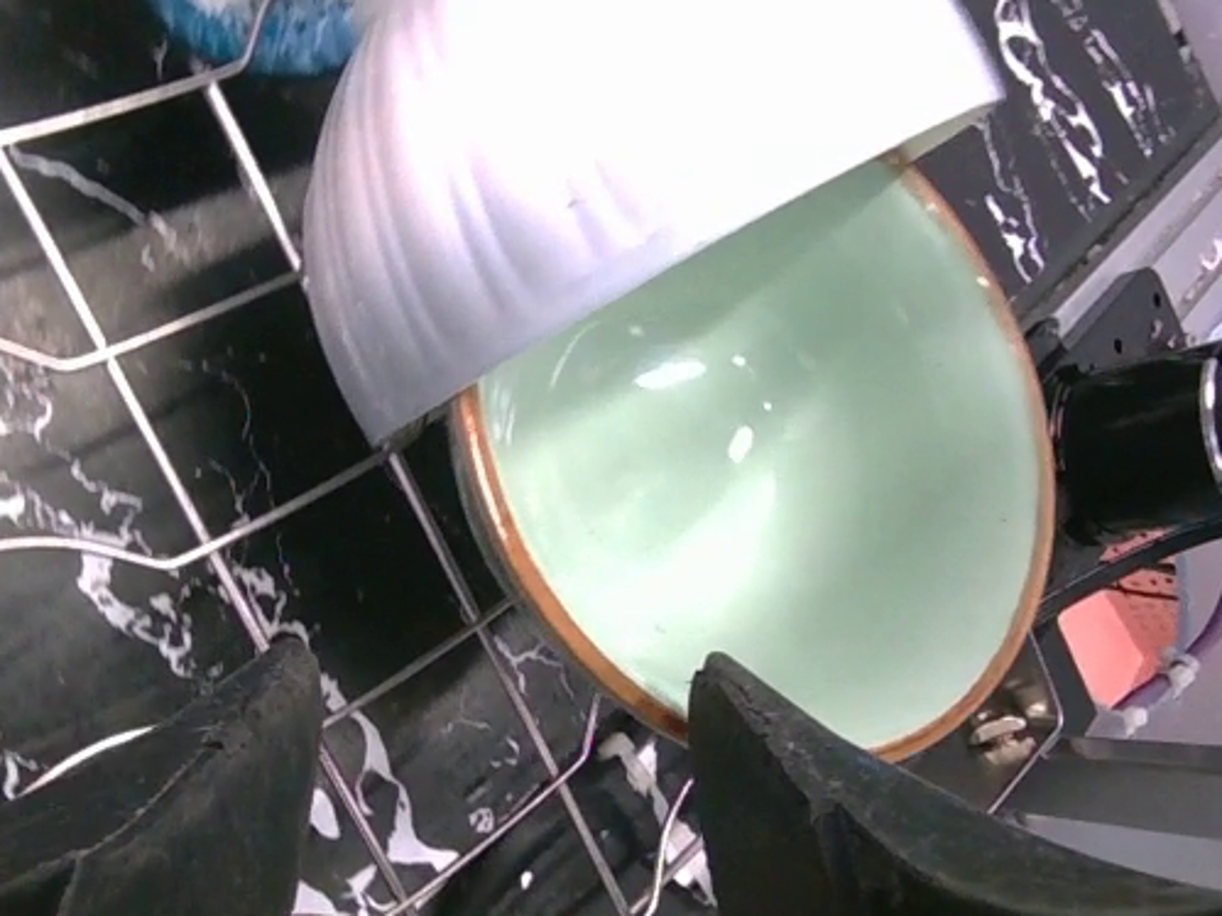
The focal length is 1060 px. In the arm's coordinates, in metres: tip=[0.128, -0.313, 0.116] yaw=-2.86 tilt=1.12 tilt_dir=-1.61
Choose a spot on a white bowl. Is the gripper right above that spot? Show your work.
White bowl: pixel (603, 96)
Going straight down, the gripper lands at: (259, 683)
Gap right in the picture ≈ -0.004 m
Gap up in the picture ≈ 0.070 m
Picture right, in the arm's axes = (cos(yaw), sin(yaw)) = (cos(-2.86), sin(-2.86)) = (-0.961, -0.278)
Picture up, in the arm's axes = (-sin(yaw), cos(yaw)) = (0.278, -0.961)
Move = gap right × picture right + gap up × picture up = -0.004 × (-0.961, -0.278) + 0.070 × (0.278, -0.961) = (0.023, -0.066) m
Goal = tip + move = (0.128, -0.313) + (0.023, -0.066) = (0.151, -0.379) m
Distance to move = √(0.023² + (-0.066)²) = 0.070 m
Lined up (within 0.02 m)? 0.070 ≥ 0.02, so no
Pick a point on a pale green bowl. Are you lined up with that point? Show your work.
Pale green bowl: pixel (755, 473)
Going straight down, the gripper lands at: (259, 683)
Gap right in the picture ≈ 0.070 m
Gap up in the picture ≈ 0.040 m
Picture right, in the arm's axes = (cos(yaw), sin(yaw)) = (cos(-2.86), sin(-2.86)) = (-0.961, -0.278)
Picture up, in the arm's axes = (-sin(yaw), cos(yaw)) = (0.278, -0.961)
Move = gap right × picture right + gap up × picture up = 0.070 × (-0.961, -0.278) + 0.040 × (0.278, -0.961) = (-0.056, -0.058) m
Goal = tip + move = (0.128, -0.313) + (-0.056, -0.058) = (0.072, -0.371) m
Distance to move = √((-0.056)² + (-0.058)²) = 0.081 m
Lined up (within 0.02 m)? 0.081 ≥ 0.02, so no
